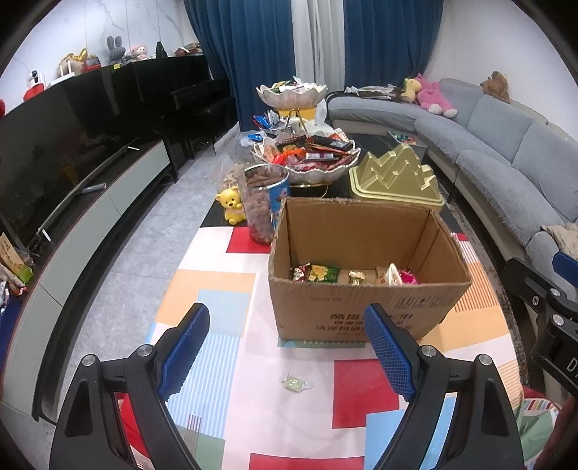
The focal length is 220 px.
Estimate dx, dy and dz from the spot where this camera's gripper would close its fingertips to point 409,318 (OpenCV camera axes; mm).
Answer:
(153, 55, 105)

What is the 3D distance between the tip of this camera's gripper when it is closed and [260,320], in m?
0.238

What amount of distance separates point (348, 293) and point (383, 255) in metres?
0.192

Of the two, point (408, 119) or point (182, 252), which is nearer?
point (182, 252)

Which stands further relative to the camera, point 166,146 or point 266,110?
point 266,110

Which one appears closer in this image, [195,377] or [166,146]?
[195,377]

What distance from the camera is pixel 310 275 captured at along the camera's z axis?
36.4 centimetres

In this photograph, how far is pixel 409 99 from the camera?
169.7 centimetres

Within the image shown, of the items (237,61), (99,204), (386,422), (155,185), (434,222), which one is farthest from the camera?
(237,61)

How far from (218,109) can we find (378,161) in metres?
1.966

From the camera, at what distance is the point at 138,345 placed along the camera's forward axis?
710 millimetres

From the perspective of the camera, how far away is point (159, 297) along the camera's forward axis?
876 mm

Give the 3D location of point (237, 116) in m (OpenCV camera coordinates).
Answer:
(-0.583, -1.541, 2.286)

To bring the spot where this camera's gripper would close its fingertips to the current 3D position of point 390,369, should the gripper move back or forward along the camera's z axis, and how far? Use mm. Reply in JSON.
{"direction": "back", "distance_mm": 57}

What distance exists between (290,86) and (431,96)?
207.4cm

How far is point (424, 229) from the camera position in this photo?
0.311m

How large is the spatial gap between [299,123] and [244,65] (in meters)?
1.906

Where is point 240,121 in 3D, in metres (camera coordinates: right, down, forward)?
(-0.546, -1.485, 2.325)

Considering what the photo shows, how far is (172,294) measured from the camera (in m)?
0.392

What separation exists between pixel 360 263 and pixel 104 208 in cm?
127.3

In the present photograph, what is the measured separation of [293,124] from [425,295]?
85.1 centimetres

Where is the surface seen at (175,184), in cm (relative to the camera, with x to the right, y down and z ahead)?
(-90.4, -49.8, 160.9)

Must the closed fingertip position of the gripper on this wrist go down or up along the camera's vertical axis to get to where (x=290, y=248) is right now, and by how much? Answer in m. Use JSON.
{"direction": "up", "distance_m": 0.031}

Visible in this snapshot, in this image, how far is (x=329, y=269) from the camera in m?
0.373

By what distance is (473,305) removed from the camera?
31.2 centimetres

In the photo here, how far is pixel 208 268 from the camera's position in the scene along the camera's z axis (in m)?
0.435

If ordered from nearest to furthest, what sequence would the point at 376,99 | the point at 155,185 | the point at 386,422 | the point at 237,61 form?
the point at 386,422, the point at 155,185, the point at 376,99, the point at 237,61
